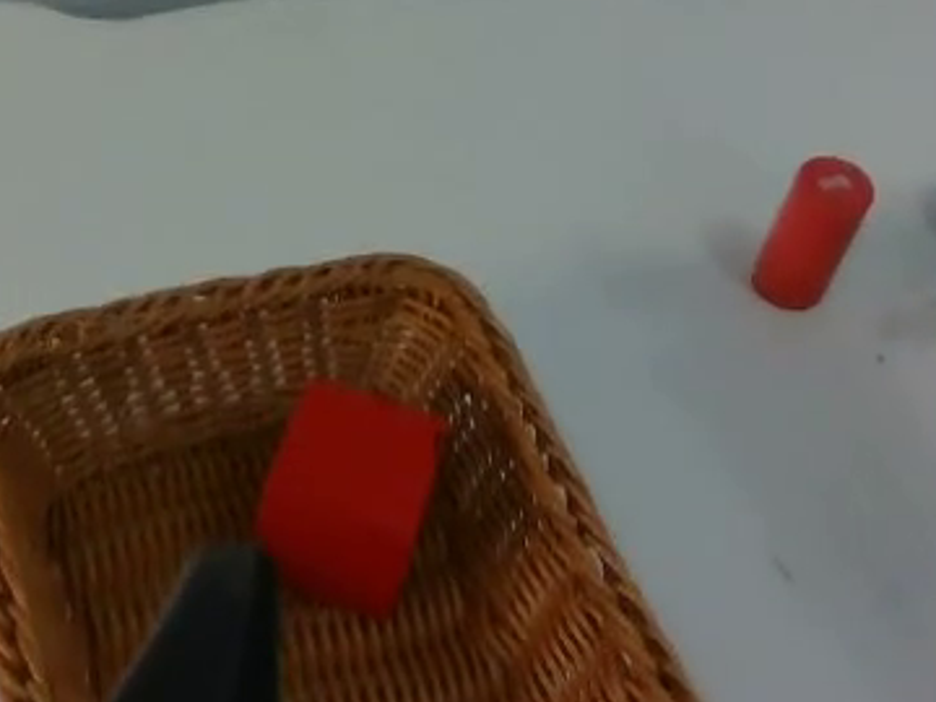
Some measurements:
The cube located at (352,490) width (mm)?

48

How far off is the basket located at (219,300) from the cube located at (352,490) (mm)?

86

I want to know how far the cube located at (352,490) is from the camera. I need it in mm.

482

